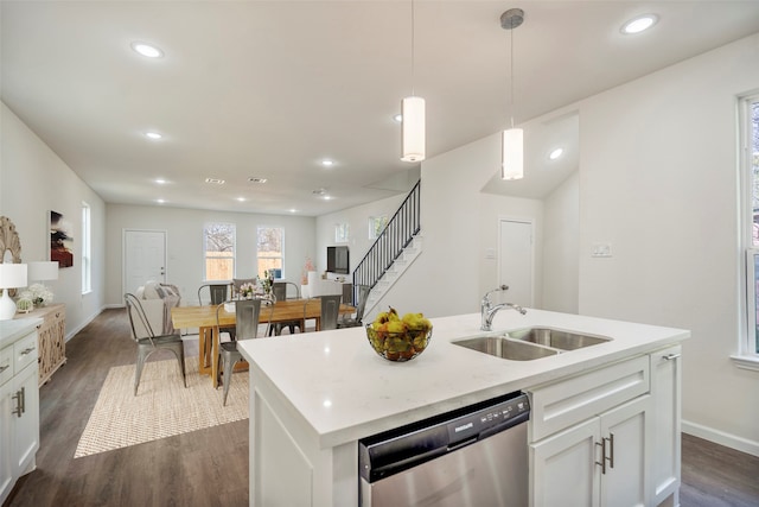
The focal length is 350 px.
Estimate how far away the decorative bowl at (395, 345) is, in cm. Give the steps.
Edges: (365, 333), (431, 337)
Actual span ≈ 24.4 cm
Span in pixels = √((431 - 365)² + (337 - 333)²) = 66 px
Distance = focal length × actual span / span in pixels = 350 × 24.4 / 66 = 129.4 cm
